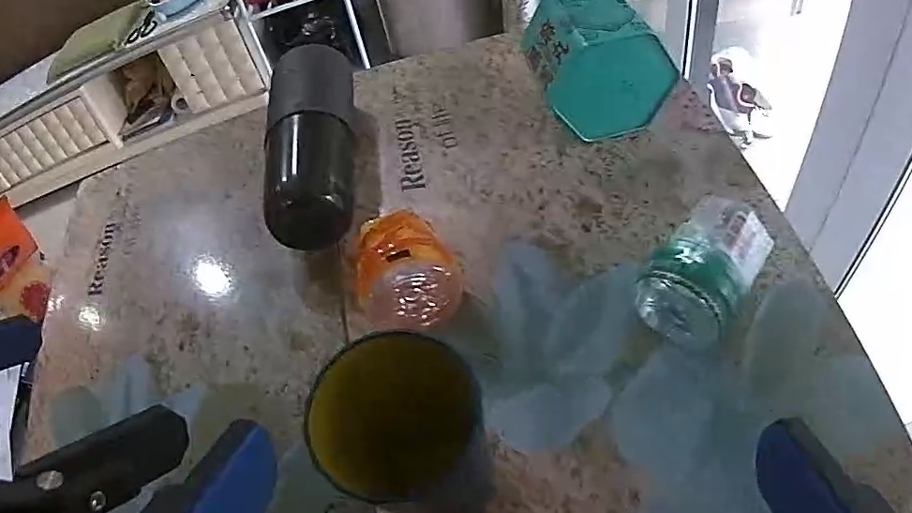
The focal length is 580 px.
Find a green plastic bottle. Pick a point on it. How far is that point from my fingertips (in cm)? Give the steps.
Where the fingertips would meet: pixel (524, 416), depth ≈ 12.9 cm
Green plastic bottle: pixel (698, 276), depth ≈ 30.8 cm
Forward = object depth − fingertip depth = 30.8 − 12.9 = 17.9 cm
Right of the fingertips ≈ 9.7 cm
Down from the fingertips ≈ -2.6 cm
Distance = √(forward² + right² + down²) = √(17.9² + 9.7² + (-2.6)²) = 20.5 cm
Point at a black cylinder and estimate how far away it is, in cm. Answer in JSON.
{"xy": [307, 141], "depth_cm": 40.0}
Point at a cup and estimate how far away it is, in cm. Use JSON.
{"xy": [396, 395], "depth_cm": 26.5}
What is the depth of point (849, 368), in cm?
32.9
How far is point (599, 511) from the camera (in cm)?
29.9
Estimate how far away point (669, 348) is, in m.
0.353
